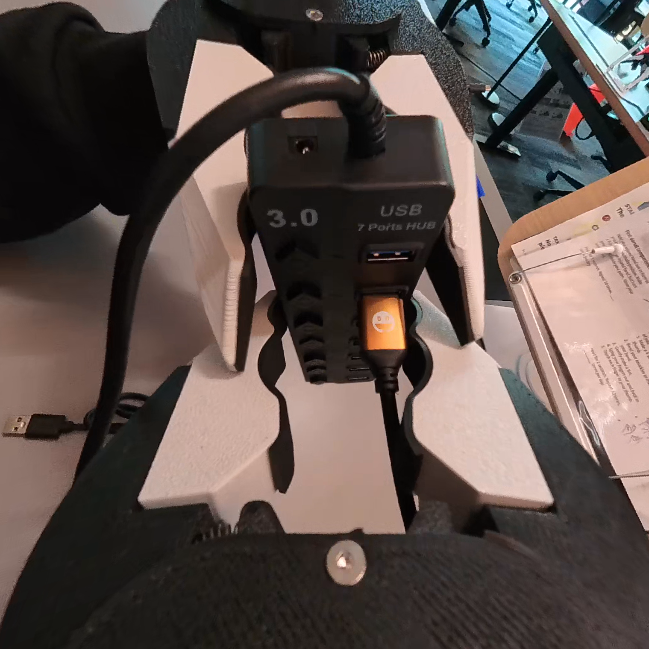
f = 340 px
The distance from the camera to the spot at [546, 94] is 217.2 cm.
The distance between the lens and the spot at [179, 208] is 35.8 cm.
The spot at [428, 248] and the spot at [586, 192] differ in depth, and the closer of them is the spot at [428, 248].
Relative to the camera, the spot at [531, 123] sits at a depth of 229.0 cm.
